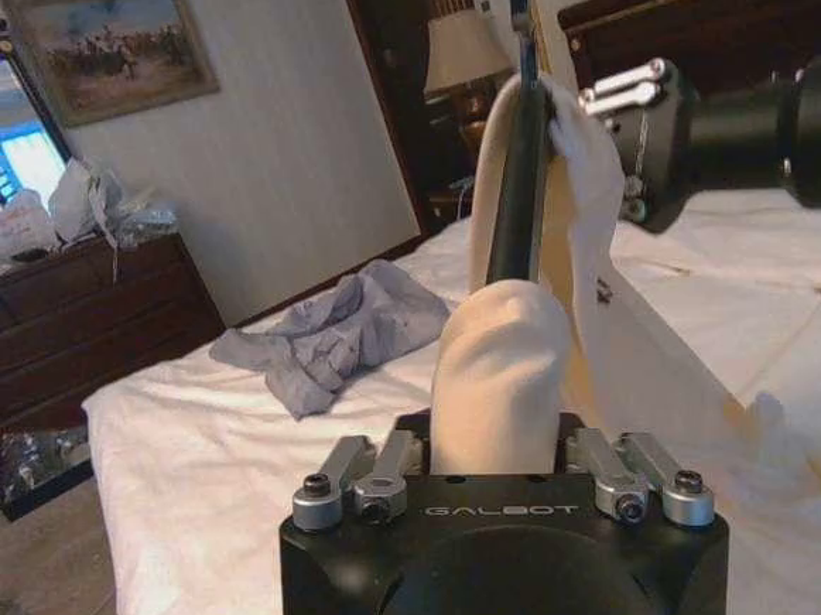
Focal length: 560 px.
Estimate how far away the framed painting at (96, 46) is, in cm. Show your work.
Real size: about 82.1 cm
Edge pixels: (29, 63), (194, 22)
Size in the image = sqrt((194 - 29)^2 + (63 - 22)^2) = 170 px
Distance from the camera = focal length * real size / size in the image = 560 * 82.1 / 170 = 270.4 cm
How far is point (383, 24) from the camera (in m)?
3.569
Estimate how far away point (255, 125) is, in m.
3.347
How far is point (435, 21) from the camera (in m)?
2.530
